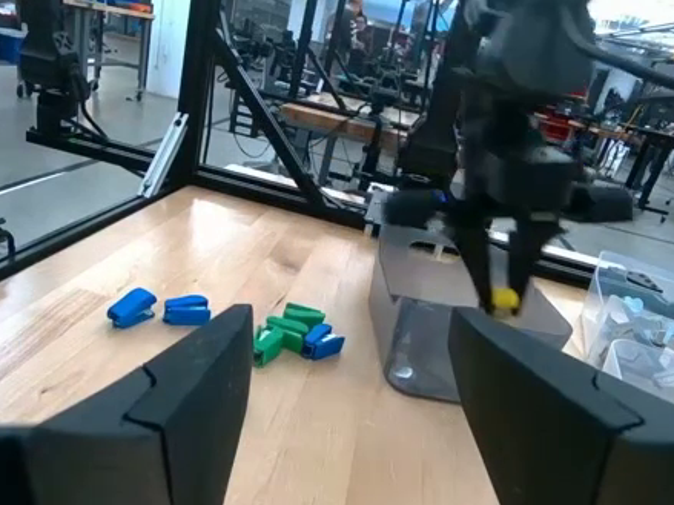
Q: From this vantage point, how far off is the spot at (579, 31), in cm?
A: Somewhere near 31.6cm.
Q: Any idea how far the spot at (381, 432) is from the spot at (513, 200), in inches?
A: 7.4in or so.
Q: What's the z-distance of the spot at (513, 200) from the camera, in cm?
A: I'd estimate 34.8cm.
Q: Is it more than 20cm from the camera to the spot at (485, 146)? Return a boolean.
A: true
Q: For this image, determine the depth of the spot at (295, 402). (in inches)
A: 14.4in, roughly.
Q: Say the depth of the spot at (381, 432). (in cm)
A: Somewhere near 36.0cm.
